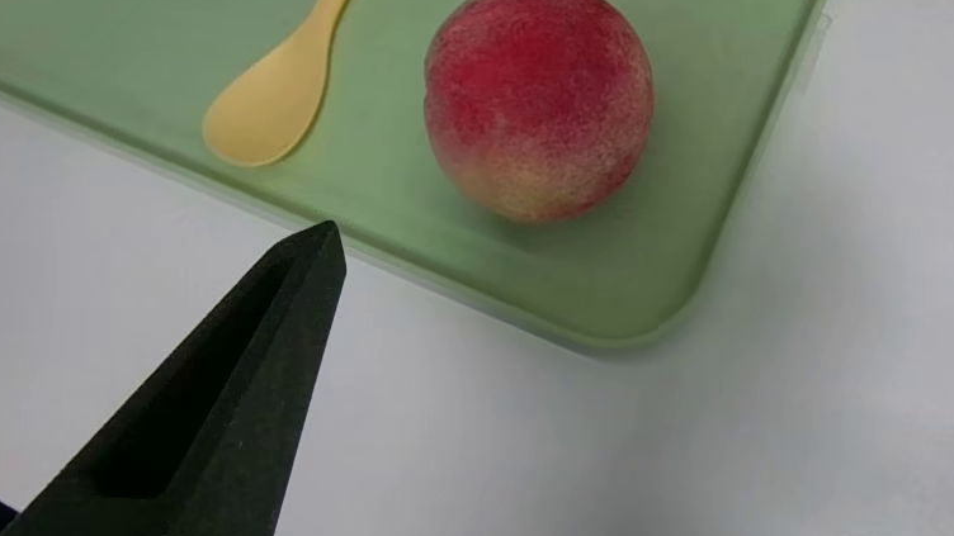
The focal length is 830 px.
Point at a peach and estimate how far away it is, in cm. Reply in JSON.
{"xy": [537, 93], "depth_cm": 22.8}
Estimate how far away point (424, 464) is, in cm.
28.6
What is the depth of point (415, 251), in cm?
29.9
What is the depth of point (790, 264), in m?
0.275
